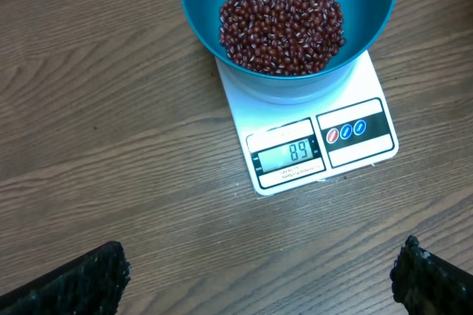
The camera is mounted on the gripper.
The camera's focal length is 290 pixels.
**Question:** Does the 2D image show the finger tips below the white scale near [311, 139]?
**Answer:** Yes.

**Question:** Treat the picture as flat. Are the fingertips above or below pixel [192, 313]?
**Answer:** In the picture, the fingertips are above pixel [192, 313].

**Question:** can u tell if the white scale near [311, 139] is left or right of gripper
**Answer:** For the white scale, it's right.

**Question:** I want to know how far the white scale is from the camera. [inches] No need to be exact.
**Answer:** Roughly 11 in.

